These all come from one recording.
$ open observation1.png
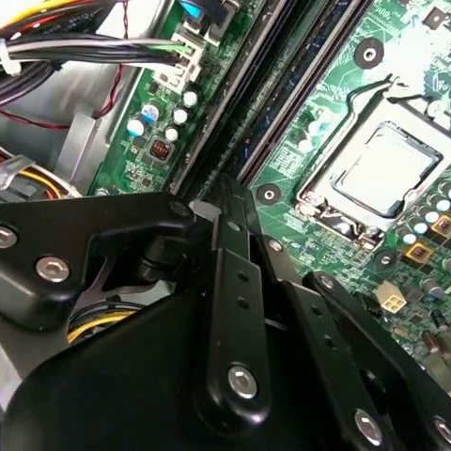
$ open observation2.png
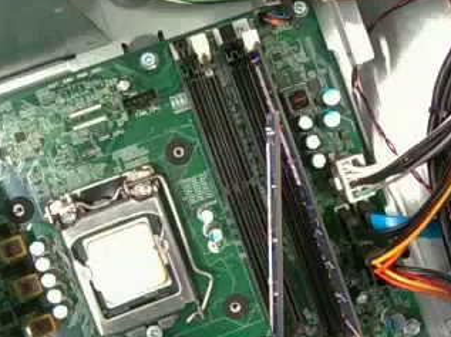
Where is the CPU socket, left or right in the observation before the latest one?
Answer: right
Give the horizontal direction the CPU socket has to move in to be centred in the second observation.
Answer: right
